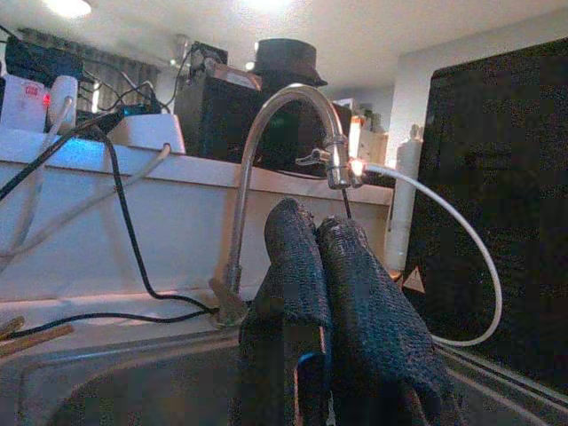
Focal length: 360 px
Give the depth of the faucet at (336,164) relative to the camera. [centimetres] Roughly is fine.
roughly 37 cm
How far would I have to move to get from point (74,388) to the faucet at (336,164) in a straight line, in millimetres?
roughly 336 mm
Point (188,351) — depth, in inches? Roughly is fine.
roughly 17 in
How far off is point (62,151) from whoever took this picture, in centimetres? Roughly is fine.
roughly 40 cm
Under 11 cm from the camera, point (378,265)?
yep
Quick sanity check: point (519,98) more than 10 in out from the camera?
yep
